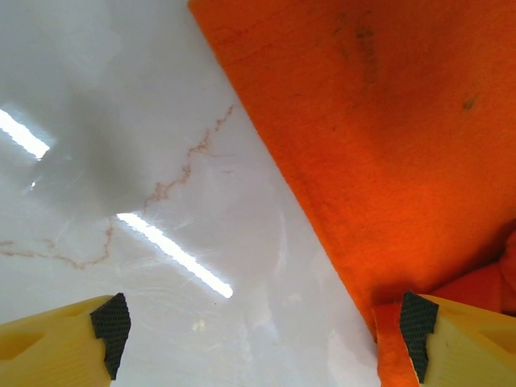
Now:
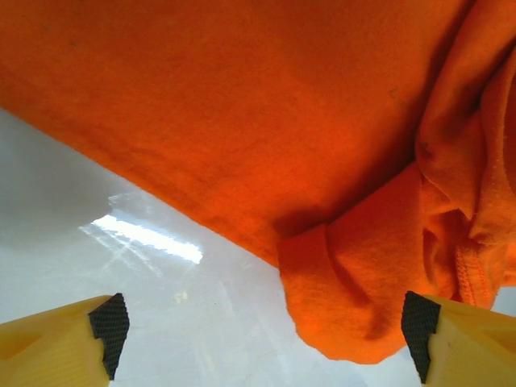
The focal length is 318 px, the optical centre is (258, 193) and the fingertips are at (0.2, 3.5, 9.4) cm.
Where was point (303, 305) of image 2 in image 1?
[393, 366]
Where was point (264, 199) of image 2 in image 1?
[386, 264]
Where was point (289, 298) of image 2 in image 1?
[382, 355]
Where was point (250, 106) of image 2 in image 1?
[414, 194]
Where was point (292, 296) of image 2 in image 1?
[385, 353]
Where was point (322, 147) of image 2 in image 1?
[446, 236]
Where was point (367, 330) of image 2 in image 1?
out of view
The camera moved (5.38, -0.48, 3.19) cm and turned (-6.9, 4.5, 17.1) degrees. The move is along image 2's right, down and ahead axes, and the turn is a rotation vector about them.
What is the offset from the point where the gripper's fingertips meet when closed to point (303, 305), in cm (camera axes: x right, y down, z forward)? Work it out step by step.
Same point in image 1: (393, 366)
Lens distortion: small
With the camera's turn undone = (393, 366) rotated by (6.9, -4.5, -17.1) degrees = (395, 276)
Parallax in x = 395 − 303 = 92 px
Pixels from centre = 395 − 258 = 137 px
Depth = (focal length × move right − pixels from centre × move ahead) / parallax = (318 × 5.38 − 137 × 3.19) / 92 = (1710.84 − 437.03) / 92 = 1273.81 / 92 = 13.8 cm
Right of the camera = (x − centre x) × depth / focal length = (303 − 258) × 13.8 / 318 = 2.0 cm
Down from the camera = (y − centre y) × depth / focal length = (305 − 193) × 13.8 / 318 = 4.9 cm
Offset = (right, down, depth) − fingertips = (2.0, 4.9, 13.8) − (0.2, 3.5, 9.4) = (1.8, 1.4, 4.4) cm
Would closing now pinch that exact spot? no
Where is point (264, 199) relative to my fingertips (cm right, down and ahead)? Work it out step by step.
Same point in image 1: (386, 264)
Lens distortion: small
With the camera's turn undone = (386, 264) rotated by (6.9, -4.5, -17.1) degrees = (366, 189)
Parallax in x = 366 − 264 = 102 px
Pixels from centre = 366 − 258 = 108 px
Depth = (focal length × move right − pixels from centre × move ahead) / parallax = (318 × 5.38 − 108 × 3.19) / 102 = (1710.84 − 344.52) / 102 = 1366.32 / 102 = 13.4 cm
Right of the camera = (x − centre x) × depth / focal length = (264 − 258) × 13.4 / 318 = 0.3 cm
Down from the camera = (y − centre y) × depth / focal length = (199 − 193) × 13.4 / 318 = 0.3 cm
Offset = (right, down, depth) − fingertips = (0.3, 0.3, 13.4) − (0.2, 3.5, 9.4) = (0.1, -3.2, 4.0) cm
Would closing now pinch that exact spot? no
